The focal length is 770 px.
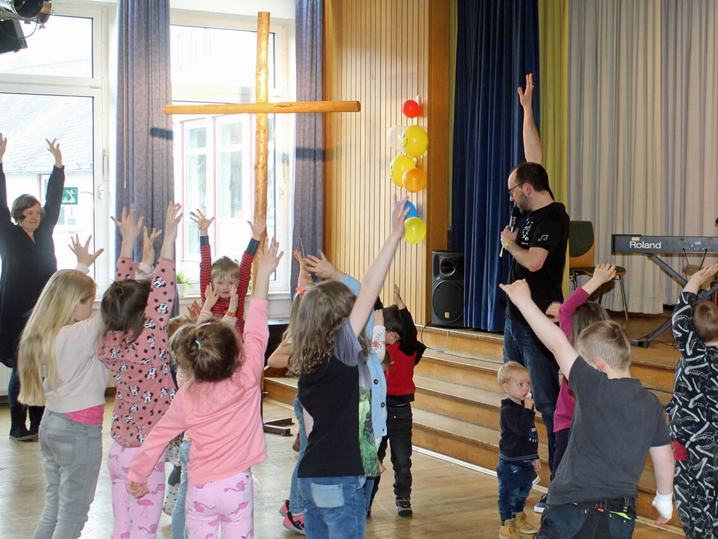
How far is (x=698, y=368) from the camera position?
293 centimetres

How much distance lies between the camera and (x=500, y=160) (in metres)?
5.79

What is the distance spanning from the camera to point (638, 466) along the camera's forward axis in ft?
6.66

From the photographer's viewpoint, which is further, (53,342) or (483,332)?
(483,332)

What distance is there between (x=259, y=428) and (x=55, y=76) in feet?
17.8

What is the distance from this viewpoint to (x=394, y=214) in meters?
2.25

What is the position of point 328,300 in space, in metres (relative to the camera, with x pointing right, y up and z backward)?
(-0.09, -0.09, -2.28)

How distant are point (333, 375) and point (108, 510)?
210 centimetres

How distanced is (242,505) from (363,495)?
376 mm

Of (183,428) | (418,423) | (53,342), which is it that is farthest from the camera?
(418,423)

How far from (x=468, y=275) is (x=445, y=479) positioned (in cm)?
201

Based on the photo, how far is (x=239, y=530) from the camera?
230 centimetres

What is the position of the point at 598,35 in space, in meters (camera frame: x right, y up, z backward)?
(2.20, 2.15, -7.04)

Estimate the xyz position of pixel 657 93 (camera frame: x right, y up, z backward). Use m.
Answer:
(2.63, 1.55, -6.74)

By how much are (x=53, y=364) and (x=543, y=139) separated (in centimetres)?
396

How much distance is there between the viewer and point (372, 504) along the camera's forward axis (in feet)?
12.9

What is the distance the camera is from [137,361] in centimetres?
263

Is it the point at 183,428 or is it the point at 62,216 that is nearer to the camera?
the point at 183,428

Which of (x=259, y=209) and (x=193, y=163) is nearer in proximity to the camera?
(x=259, y=209)

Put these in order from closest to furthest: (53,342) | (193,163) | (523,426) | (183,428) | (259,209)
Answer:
1. (183,428)
2. (53,342)
3. (523,426)
4. (259,209)
5. (193,163)

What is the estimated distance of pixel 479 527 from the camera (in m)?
3.62

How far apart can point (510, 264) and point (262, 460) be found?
3.58 metres

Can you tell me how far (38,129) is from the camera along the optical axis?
6775 millimetres
